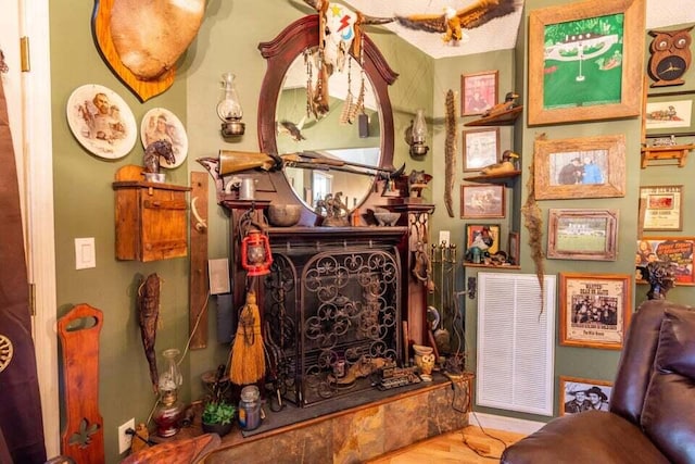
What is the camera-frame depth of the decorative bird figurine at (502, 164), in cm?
251.6
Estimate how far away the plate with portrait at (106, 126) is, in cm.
140.6
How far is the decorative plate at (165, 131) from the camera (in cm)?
168.8
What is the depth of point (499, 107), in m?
2.529
